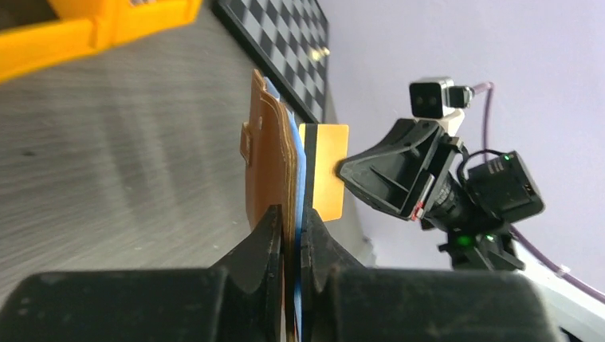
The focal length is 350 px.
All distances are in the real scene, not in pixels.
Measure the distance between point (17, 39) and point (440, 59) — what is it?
71.9 cm

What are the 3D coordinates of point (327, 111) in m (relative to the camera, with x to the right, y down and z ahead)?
(0.054, -0.132, 0.762)

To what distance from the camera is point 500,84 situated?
696 mm

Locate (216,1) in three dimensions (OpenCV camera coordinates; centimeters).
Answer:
(-11.0, -21.6, 43.2)

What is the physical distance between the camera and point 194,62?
396 mm

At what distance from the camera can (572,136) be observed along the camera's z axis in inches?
26.39

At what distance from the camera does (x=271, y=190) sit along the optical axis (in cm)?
14.2

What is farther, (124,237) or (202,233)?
(202,233)

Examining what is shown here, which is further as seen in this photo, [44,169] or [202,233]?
[202,233]

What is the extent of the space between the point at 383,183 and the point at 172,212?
0.206 meters

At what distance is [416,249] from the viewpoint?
84.7 cm

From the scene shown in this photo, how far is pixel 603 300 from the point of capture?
1.371 feet

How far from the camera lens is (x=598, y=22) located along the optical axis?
24.32 inches

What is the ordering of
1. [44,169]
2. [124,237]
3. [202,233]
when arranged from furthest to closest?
[202,233] > [124,237] > [44,169]

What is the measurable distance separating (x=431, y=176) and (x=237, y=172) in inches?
9.13

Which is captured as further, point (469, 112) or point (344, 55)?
point (344, 55)

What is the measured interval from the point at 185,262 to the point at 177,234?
0.029m

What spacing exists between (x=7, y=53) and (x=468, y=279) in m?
0.257

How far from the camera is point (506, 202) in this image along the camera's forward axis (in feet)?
1.183

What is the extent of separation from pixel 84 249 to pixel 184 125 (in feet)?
0.527

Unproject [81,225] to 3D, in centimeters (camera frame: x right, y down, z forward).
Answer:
(-16.7, 4.1, 25.5)

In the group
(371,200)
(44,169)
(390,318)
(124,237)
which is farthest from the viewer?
(371,200)

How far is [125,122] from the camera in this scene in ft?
0.992
